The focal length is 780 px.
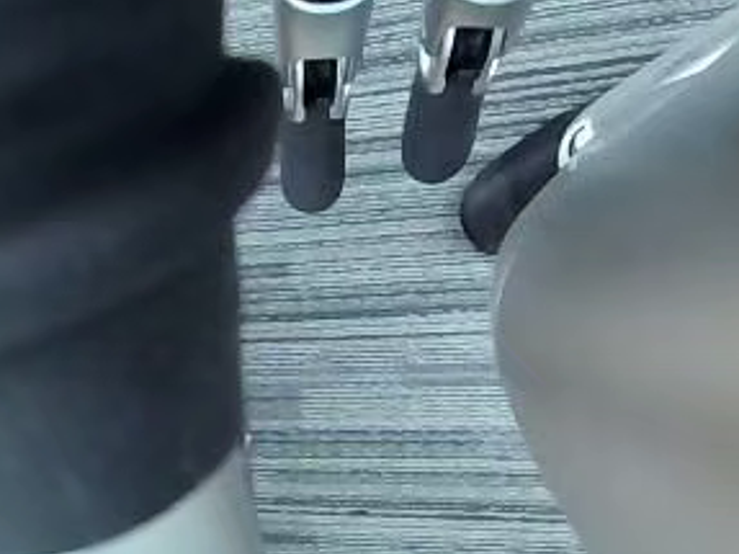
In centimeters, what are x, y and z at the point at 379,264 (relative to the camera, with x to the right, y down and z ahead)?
(0.5, -0.8, 59.9)

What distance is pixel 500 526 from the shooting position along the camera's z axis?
1.930ft

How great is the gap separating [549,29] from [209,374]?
57.8cm

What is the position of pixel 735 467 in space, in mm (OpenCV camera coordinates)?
(58, 32, 139)

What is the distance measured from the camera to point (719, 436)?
14.2 centimetres

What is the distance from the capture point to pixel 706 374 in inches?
5.71

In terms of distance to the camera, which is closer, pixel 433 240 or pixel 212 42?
pixel 212 42

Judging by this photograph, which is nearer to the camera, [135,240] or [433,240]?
[135,240]

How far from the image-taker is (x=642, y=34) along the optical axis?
23.12 inches

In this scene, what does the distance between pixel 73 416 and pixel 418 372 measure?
0.56 metres

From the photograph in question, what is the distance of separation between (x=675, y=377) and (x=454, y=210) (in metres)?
0.45

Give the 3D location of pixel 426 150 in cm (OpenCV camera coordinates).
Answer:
(1.4, -3.3, 22.1)

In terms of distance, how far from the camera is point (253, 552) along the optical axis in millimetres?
63

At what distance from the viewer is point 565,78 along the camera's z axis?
592 millimetres

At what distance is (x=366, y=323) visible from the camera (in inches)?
23.59

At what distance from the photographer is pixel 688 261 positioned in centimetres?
15.5

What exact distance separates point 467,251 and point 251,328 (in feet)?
0.55

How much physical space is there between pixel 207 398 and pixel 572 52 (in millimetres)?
577

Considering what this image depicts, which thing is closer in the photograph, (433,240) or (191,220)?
(191,220)

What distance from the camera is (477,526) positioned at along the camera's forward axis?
0.59 m

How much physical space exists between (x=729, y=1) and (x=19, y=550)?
62.0cm
